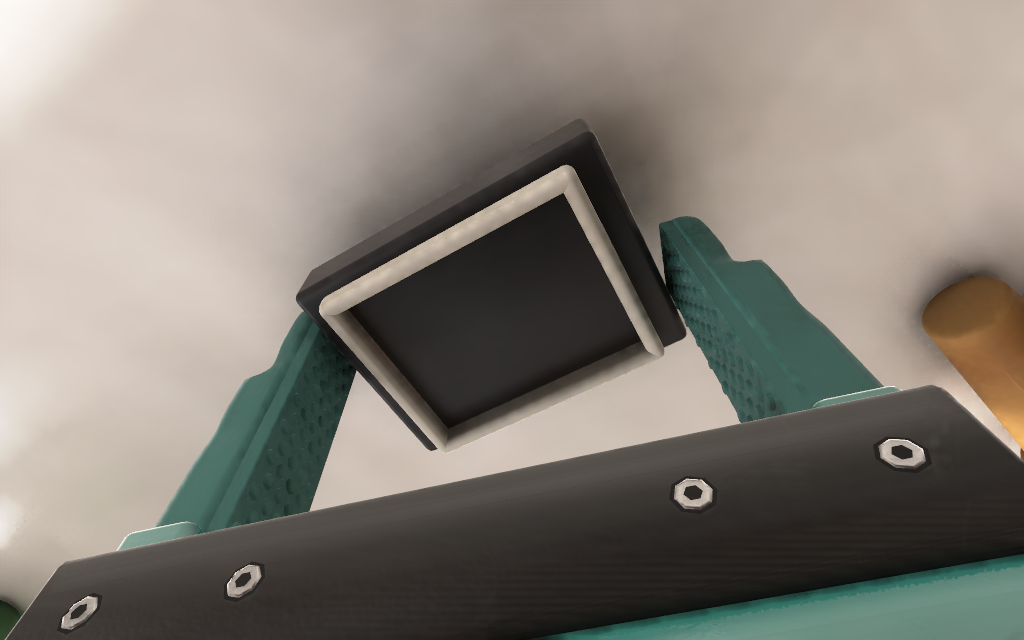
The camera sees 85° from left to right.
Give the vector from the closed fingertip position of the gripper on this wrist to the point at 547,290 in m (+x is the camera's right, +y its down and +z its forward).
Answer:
(0.012, 0.000, -0.018)

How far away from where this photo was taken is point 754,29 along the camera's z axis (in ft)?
0.455

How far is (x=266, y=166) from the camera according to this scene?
15.2 centimetres

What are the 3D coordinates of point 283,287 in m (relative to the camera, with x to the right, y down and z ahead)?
(-0.070, -0.010, 0.171)

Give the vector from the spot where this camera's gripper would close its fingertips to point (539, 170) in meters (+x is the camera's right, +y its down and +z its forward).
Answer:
(0.009, -0.025, -0.034)

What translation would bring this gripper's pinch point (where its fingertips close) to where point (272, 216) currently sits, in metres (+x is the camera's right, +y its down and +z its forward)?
(-0.065, -0.023, 0.007)

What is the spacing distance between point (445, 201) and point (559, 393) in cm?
5.6

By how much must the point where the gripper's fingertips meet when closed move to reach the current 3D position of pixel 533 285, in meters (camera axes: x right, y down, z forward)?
(0.008, -0.001, -0.019)

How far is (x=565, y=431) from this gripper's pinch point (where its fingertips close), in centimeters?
7.6

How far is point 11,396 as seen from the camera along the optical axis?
189mm

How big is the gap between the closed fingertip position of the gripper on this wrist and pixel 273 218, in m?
0.069

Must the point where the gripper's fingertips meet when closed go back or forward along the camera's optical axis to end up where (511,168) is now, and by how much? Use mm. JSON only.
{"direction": "back", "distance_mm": 29}

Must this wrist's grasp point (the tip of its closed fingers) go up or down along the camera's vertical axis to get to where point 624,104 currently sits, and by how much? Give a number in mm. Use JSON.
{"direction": "up", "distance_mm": 50}

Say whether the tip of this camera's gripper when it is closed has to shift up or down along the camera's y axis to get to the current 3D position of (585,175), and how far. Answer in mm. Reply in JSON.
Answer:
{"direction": "up", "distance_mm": 24}

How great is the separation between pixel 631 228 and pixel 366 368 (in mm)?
75

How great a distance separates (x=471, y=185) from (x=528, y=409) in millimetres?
58

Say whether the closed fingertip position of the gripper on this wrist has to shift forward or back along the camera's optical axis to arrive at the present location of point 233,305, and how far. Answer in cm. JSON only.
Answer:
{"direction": "forward", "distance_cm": 2.1}

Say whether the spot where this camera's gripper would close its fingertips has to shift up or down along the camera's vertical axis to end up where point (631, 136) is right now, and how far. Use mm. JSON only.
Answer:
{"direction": "up", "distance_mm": 43}

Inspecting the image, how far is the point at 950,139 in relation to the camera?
6.09 inches

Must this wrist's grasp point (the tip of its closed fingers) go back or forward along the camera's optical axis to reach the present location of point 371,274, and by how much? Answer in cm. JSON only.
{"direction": "back", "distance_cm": 2.6}
